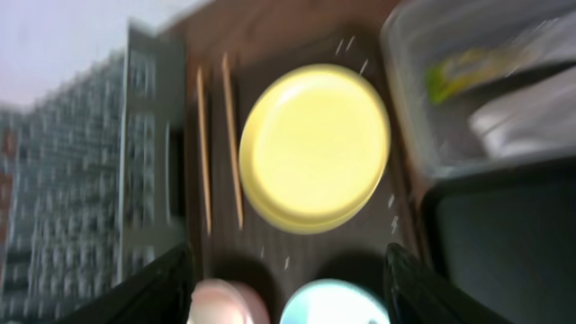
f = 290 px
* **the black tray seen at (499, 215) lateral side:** Right.
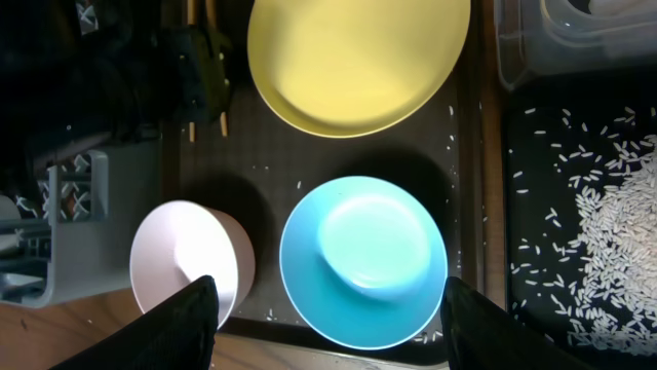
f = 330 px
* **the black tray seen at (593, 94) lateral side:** Right.
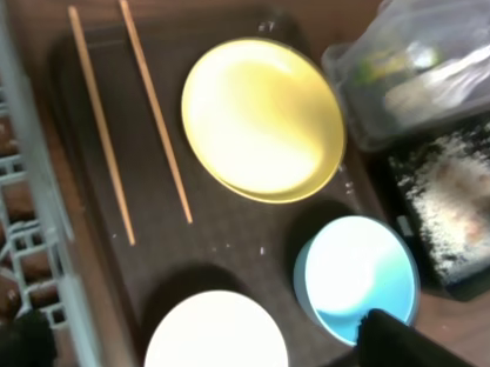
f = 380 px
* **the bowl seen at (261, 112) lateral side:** Right.
